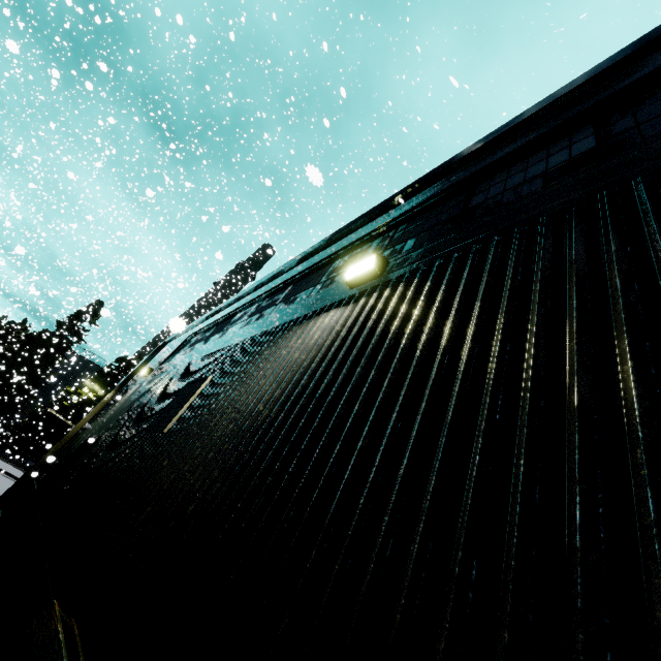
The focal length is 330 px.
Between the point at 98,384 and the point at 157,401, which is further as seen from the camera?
the point at 98,384

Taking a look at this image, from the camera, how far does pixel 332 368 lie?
8.86ft

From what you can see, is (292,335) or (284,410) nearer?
(284,410)

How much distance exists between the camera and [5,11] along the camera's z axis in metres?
7.98

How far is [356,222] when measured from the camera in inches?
236

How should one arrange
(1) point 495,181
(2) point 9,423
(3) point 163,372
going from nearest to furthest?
(1) point 495,181 < (3) point 163,372 < (2) point 9,423

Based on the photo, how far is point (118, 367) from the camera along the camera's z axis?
142 ft

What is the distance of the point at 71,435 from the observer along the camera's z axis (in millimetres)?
11383

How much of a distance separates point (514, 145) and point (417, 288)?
2.57 metres

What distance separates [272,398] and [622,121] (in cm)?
398

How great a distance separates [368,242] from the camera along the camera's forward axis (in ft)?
18.0

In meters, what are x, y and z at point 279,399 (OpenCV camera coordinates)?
(-0.45, 0.61, 2.91)

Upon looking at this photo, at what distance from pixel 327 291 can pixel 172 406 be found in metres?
3.06

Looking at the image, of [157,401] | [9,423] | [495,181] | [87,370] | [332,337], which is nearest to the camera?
[332,337]

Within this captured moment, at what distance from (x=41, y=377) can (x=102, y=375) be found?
7157 millimetres

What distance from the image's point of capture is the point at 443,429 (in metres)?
1.53

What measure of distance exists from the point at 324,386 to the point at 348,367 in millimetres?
239

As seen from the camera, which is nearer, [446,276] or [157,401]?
[446,276]

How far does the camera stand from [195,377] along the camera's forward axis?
5.75 meters

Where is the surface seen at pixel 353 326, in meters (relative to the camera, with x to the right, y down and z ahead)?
(0.21, -0.03, 3.03)

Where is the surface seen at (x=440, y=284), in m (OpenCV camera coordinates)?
(0.85, -0.36, 2.56)

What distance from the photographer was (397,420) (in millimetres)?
1768

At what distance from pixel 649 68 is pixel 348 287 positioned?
3394mm
